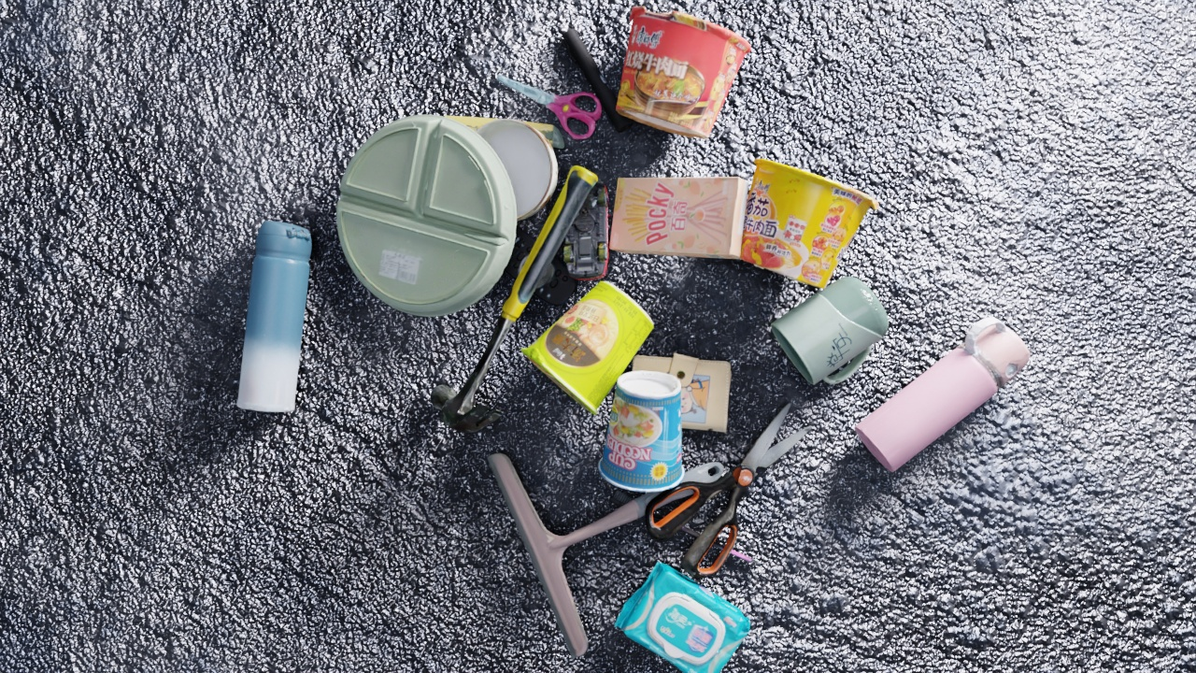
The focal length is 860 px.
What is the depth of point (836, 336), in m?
0.923
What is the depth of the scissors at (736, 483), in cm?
97.3
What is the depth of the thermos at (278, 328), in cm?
99.8
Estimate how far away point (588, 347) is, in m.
0.908
